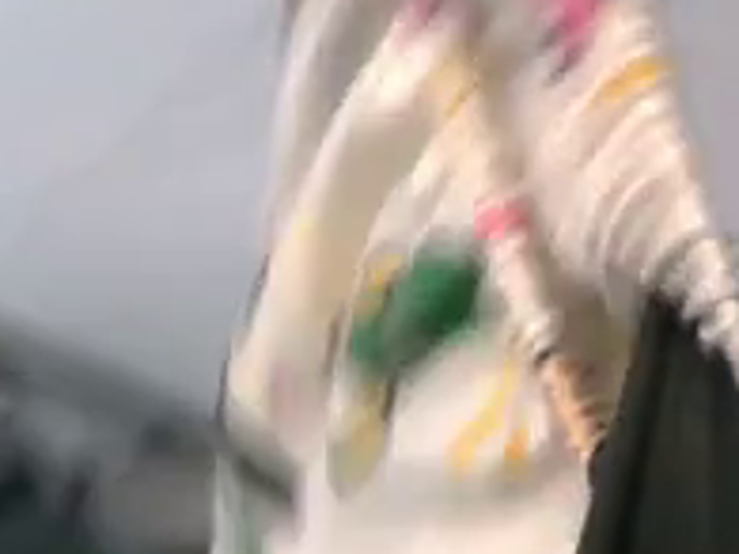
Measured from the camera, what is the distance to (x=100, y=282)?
1228 mm

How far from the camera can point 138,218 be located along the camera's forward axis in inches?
50.08

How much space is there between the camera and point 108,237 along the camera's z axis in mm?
1259

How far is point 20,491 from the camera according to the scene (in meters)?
0.574

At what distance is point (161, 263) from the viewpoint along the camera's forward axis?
124.1 cm

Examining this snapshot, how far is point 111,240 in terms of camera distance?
1.256 m
